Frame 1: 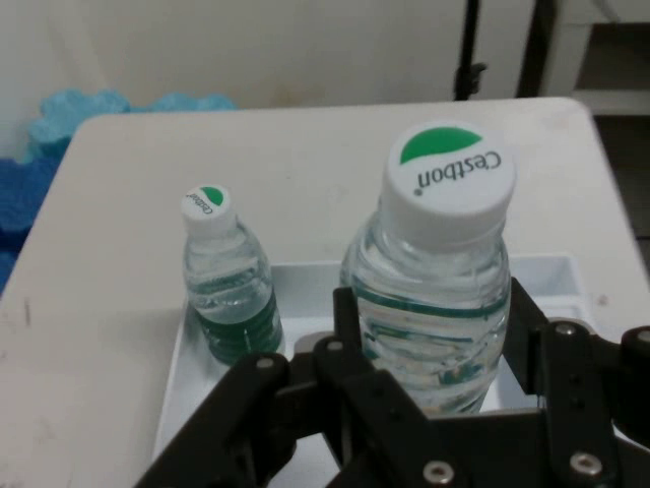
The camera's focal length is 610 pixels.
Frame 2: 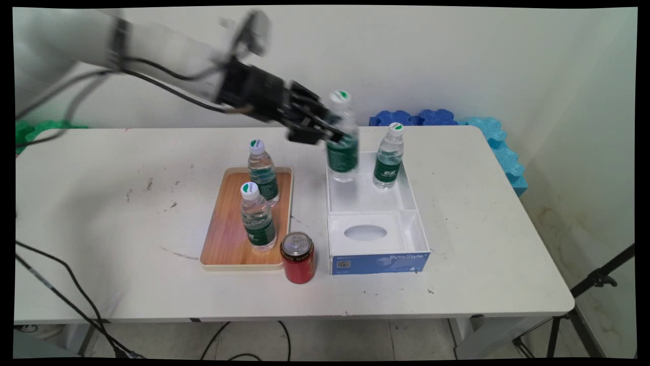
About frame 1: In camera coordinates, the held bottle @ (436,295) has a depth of 0.165m.
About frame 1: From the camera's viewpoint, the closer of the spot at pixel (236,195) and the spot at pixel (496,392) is the spot at pixel (496,392).
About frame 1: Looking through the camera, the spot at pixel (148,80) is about 1.100m away.
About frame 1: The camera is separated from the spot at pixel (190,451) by 0.111m.
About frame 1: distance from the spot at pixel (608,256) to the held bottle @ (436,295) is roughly 0.464m
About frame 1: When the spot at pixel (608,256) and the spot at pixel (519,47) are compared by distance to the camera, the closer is the spot at pixel (608,256).
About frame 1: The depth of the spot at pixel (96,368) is 0.527m.
